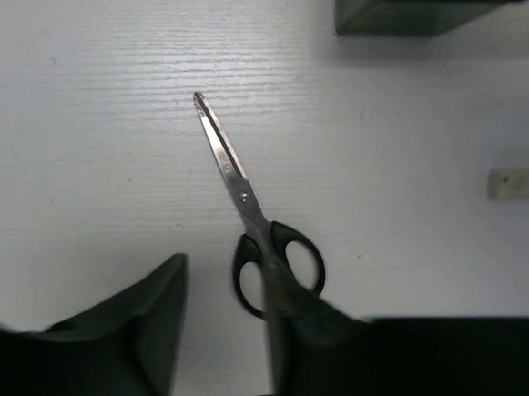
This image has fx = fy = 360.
Looking at the gripper, is the scissors at (264, 241) off to its left or its right?
Right.
Determine if the end effector, advanced 50 millimetres along its pointing direction, would still be short of the pale grey eraser block at (509, 184).
Yes.
Say whether the pale grey eraser block at (509, 184) is left of the gripper.
No.
How deep is the scissors at (264, 241) relative to the fingertips, in the gripper's pointing direction? Write numbers in words.
Sixty-two millimetres.
